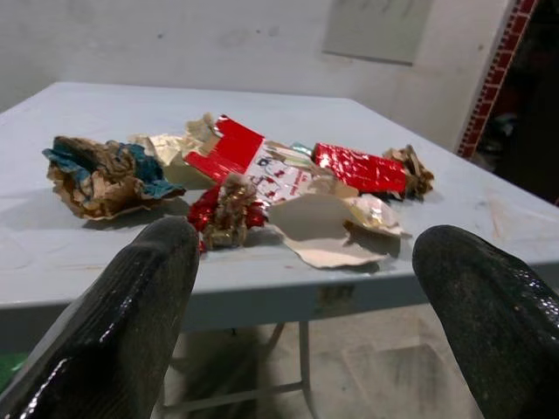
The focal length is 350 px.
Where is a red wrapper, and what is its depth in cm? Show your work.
Position in the image: (365, 172)
Edge pixels: (314, 159), (405, 184)
Span in pixels = sqrt((405 - 314)**2 + (184 - 159)**2) = 94 px
Real span ~ 11.2 cm
Depth = focal length * real span / span in pixels = 350 * 11.2 / 94 = 41.7 cm
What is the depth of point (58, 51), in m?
0.837
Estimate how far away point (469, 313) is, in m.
0.077
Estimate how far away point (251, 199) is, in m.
0.304
